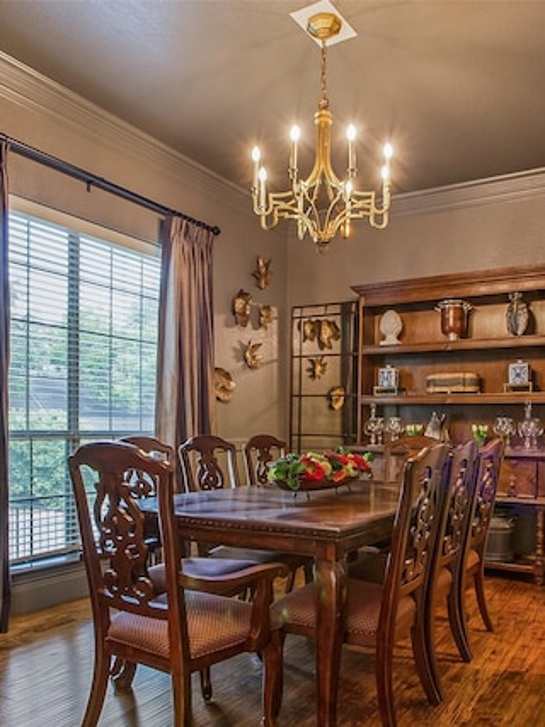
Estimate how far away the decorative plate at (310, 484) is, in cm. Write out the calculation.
Edge pixels: (272, 484), (358, 480)
Physical span ≈ 37.5 cm
Span in the image = sqrt((358 - 272)^2 + (484 - 480)^2) = 86 px
Focal length ≈ 630 px
Depth = focal length * physical span / span in the image = 630 * 37.5 / 86 = 274.7 cm
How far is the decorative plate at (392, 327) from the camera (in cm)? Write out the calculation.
Edge pixels: (391, 309), (391, 345)
Physical span ≈ 30.9 cm
Span in the image = 345 - 309 = 36 px
Depth = focal length * physical span / span in the image = 630 * 30.9 / 36 = 540.8 cm
